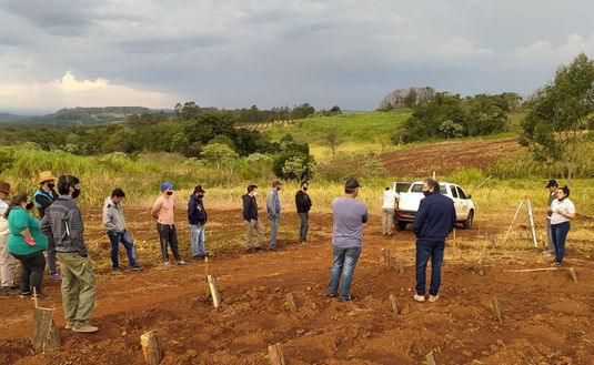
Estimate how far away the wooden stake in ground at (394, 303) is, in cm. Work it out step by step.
Endpoints: (392, 293), (396, 314)
Real size ~ 29.4 cm
Size in pixels = sqrt((396 - 392)**2 + (314 - 293)**2) = 21 px
Focal length ~ 430 px
Distance from the camera = focal length * real size / size in pixels = 430 * 29.4 / 21 = 602.0 cm
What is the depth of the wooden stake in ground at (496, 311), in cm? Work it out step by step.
Endpoints: (493, 297), (501, 323)
Real size ~ 37.4 cm
Size in pixels = sqrt((501 - 493)**2 + (323 - 297)**2) = 27 px
Distance from the camera = focal length * real size / size in pixels = 430 * 37.4 / 27 = 595.6 cm
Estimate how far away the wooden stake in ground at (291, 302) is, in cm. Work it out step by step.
Endpoints: (288, 292), (293, 312)
Real size ~ 29.5 cm
Size in pixels = sqrt((293 - 288)**2 + (312 - 292)**2) = 21 px
Distance from the camera = focal length * real size / size in pixels = 430 * 29.5 / 21 = 604.0 cm
